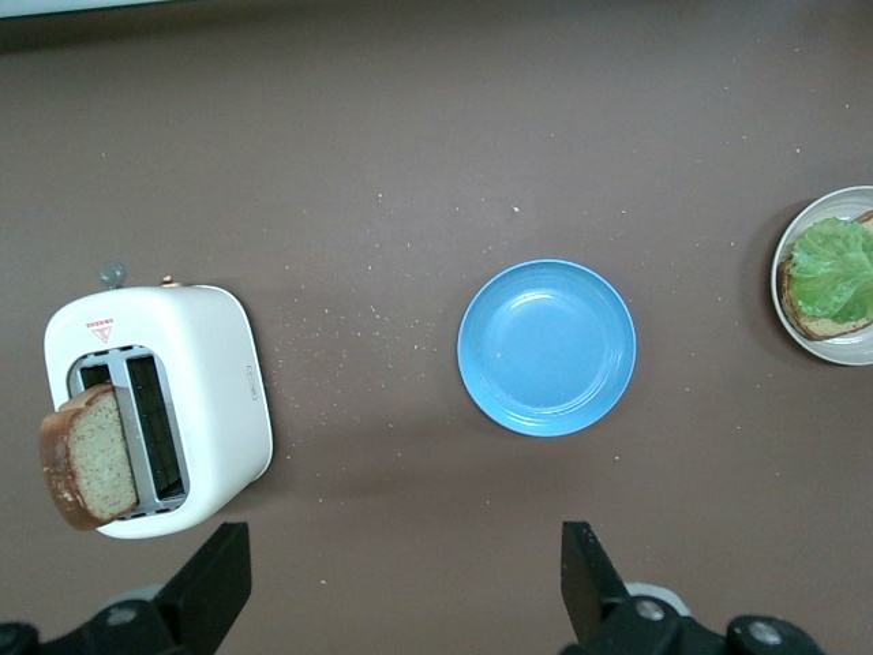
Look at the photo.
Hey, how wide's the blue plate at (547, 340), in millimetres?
Maybe 197 mm.
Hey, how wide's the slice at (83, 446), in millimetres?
Maybe 72 mm.
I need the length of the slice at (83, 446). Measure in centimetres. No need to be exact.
That's around 10 cm.
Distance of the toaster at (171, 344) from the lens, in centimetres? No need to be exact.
It's 45 cm away.
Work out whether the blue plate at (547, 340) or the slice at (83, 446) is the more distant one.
The blue plate, I'd say.
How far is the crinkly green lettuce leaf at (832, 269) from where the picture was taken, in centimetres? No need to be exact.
The depth is 56 cm.
